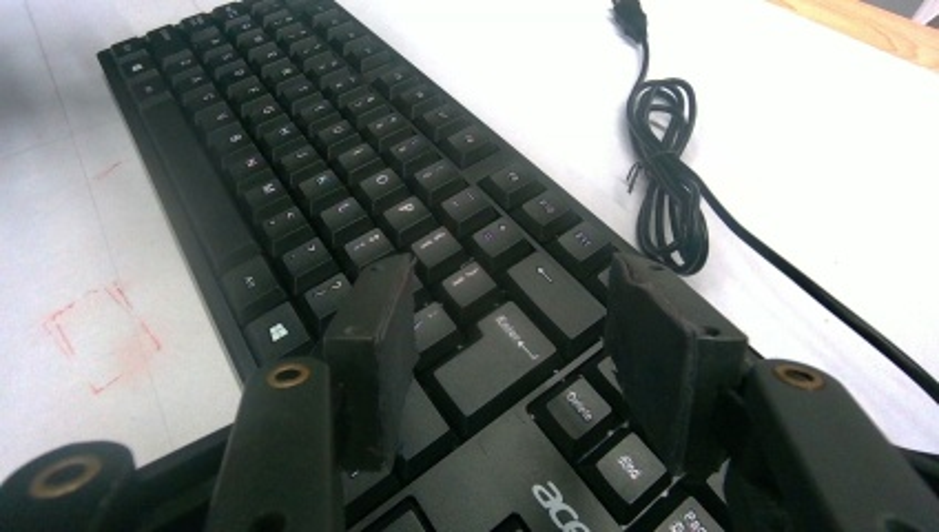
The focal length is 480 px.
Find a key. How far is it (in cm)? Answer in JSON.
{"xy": [543, 284], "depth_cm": 15.3}
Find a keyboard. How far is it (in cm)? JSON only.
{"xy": [326, 169], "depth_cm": 19.1}
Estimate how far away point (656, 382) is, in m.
0.081
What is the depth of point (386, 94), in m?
0.221
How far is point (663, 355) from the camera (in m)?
0.078
